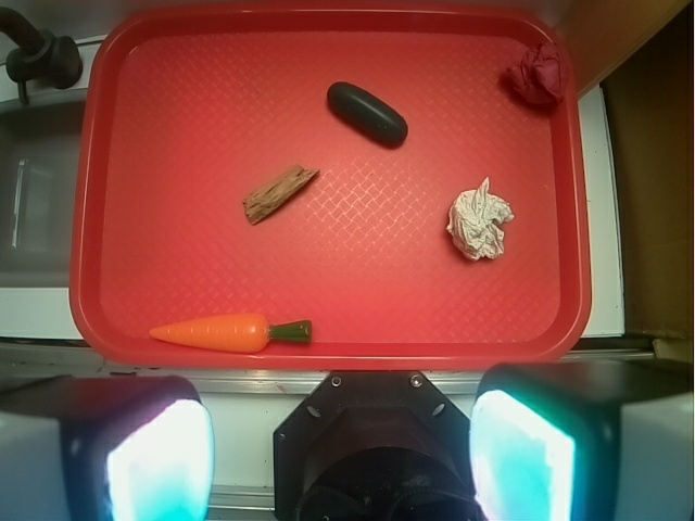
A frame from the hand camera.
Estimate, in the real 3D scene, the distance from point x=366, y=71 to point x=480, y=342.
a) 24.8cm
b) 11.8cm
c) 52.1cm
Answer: a
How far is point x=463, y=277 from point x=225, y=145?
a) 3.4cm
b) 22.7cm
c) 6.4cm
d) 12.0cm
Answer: b
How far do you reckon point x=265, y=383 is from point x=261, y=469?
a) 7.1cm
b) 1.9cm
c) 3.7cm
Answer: a
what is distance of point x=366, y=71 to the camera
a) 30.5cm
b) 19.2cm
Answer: a
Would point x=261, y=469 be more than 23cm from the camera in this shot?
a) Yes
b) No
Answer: a
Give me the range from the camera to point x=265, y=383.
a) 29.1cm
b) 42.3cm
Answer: a
